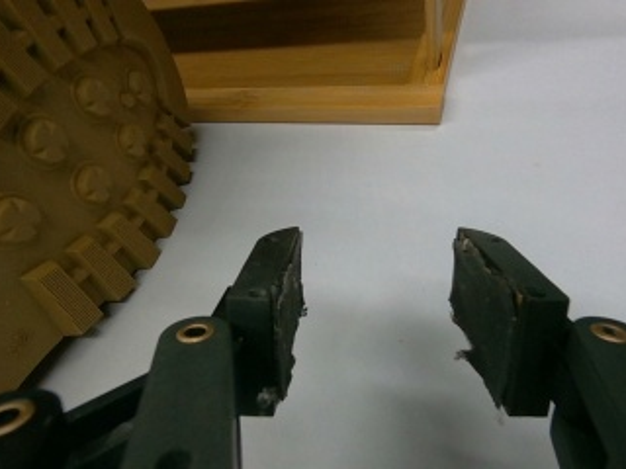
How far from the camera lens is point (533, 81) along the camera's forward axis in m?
0.212

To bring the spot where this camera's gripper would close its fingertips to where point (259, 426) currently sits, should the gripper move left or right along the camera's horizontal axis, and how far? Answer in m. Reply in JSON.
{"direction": "left", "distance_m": 0.033}

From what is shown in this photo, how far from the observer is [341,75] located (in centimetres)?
24.8

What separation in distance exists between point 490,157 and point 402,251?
0.210 ft

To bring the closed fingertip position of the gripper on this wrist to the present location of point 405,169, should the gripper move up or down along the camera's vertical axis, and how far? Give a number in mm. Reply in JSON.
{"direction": "up", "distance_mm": 36}

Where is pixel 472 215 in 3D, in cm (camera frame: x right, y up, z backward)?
(6.4, 0.7, -16.6)

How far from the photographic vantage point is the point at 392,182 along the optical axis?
0.619 ft

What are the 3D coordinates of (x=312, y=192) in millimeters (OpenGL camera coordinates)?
(0, 19, -196)

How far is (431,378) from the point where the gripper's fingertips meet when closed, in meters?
0.047

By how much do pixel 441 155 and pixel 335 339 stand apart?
0.100 metres

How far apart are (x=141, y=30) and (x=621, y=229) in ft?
0.688

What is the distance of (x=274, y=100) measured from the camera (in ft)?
0.778

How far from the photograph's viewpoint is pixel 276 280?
0.256ft

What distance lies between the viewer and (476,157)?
0.186 metres

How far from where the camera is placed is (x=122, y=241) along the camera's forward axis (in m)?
0.173

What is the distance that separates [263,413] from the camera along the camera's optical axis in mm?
77

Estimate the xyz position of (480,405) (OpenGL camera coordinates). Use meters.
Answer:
(0.049, -0.050, -0.121)

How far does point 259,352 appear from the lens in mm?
75

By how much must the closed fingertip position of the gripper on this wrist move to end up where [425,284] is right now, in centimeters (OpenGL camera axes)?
(2.4, -1.2, -4.0)

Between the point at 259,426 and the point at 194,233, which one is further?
the point at 194,233

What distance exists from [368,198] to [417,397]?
0.088 metres

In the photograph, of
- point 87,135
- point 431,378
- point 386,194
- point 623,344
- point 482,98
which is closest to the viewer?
point 623,344

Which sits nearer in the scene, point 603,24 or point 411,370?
point 411,370

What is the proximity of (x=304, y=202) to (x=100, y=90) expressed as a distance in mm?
89

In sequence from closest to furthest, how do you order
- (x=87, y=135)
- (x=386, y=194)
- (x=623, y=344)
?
(x=623, y=344), (x=87, y=135), (x=386, y=194)

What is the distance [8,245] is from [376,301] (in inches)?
4.64

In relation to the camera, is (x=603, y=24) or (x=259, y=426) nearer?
(x=259, y=426)
